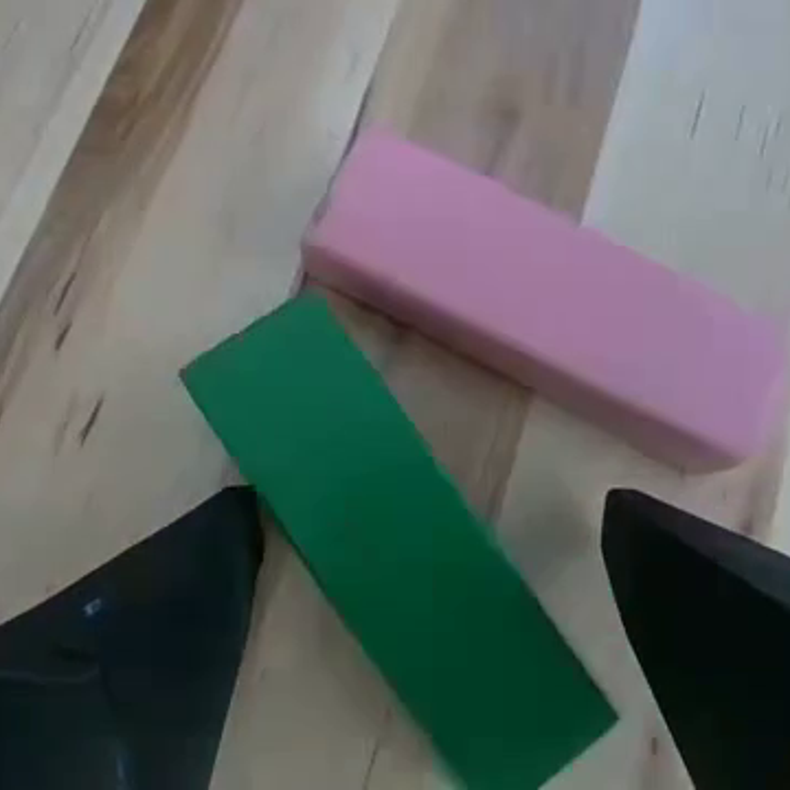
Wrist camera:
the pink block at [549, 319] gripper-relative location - 1.2 centimetres to the right, 3.2 centimetres up, 0.5 centimetres back
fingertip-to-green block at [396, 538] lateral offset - 0.8 centimetres to the left
